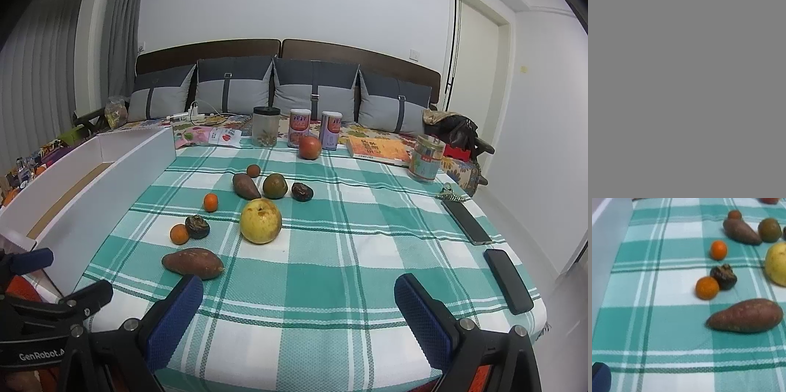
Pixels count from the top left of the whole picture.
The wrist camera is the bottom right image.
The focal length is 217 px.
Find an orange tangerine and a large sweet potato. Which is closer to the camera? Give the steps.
Orange tangerine: at (706, 288), depth: about 28.4 cm
Large sweet potato: at (744, 316), depth: about 23.8 cm
Compare the depths: 23.8 < 28.4
Closer: large sweet potato
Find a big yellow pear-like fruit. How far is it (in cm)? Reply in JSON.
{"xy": [785, 264], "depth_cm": 28.6}
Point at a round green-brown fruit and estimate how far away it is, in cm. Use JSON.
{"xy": [769, 229], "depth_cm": 37.9}
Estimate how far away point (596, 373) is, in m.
0.093
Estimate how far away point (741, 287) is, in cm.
31.1
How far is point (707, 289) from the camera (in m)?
0.284
